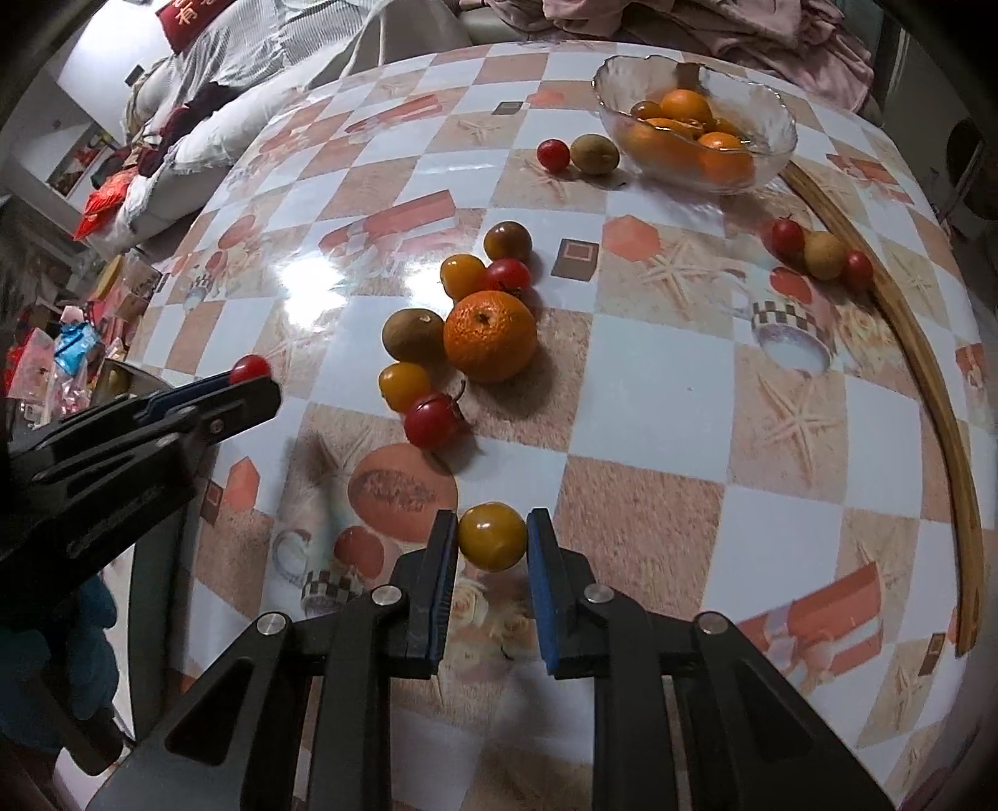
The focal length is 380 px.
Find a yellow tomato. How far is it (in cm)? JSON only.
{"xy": [492, 534], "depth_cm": 11.1}
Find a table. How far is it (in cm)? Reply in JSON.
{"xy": [655, 399], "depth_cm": 14.4}
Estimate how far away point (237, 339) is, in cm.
21.4
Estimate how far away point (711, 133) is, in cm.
13.8
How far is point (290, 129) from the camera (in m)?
0.313
